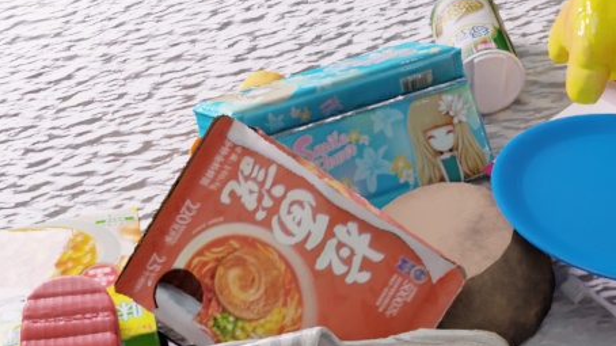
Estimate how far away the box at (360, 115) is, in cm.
105.9
